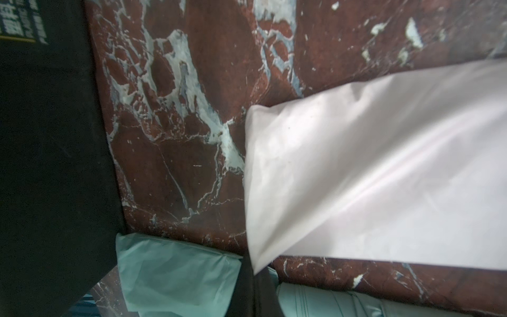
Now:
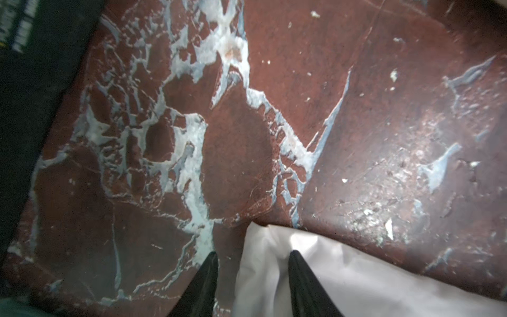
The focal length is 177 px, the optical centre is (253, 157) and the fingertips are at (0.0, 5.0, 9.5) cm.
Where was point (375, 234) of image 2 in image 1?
[396, 51]
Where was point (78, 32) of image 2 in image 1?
[73, 12]
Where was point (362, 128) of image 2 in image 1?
out of view
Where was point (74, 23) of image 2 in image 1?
[66, 5]
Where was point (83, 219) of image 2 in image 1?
[147, 166]
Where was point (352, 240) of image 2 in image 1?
[366, 75]
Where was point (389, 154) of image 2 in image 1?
out of view
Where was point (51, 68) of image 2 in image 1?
[72, 52]
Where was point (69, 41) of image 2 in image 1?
[70, 22]
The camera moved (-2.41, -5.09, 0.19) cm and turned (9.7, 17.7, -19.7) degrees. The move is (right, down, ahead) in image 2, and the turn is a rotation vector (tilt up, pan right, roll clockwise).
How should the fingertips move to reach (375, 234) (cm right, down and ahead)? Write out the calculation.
Match in image 1: (396, 51)
Lens distortion: small, but non-square pixels can throw off triangulation
Depth by eye ~ 10.1 cm
Right of the camera ~ 7.0 cm
Down from the camera ~ 4.1 cm
Offset = (right, down, depth) - fingertips = (7.0, 4.1, 10.1) - (0.0, 5.0, 9.5) = (7.0, -0.9, 0.6) cm
Between the fingers? no
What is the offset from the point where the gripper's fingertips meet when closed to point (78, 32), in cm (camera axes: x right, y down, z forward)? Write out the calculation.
Match in image 1: (73, 12)
Lens distortion: small
With the camera's turn undone = (73, 12) rotated by (-9.7, -17.7, 19.7) degrees = (46, -56)
Disparity in y = -56 - 32 = -88 px
Pixels from centre = -56 - 157 = -213 px
Depth = (focal length * move down - pixels from centre * move ahead) / disparity = (177 * (-5.09) - (-213) * 0.19) / (-88) = (-900.93 - (-40.47)) / (-88) = -860.46 / (-88) = 9.8 cm
Right of the camera ~ -9.6 cm
Down from the camera ~ -6.5 cm
Offset = (right, down, depth) - fingertips = (-9.6, -6.5, 9.8) - (0.0, 5.0, 9.5) = (-9.6, -11.5, 0.3) cm
Between the fingers? no
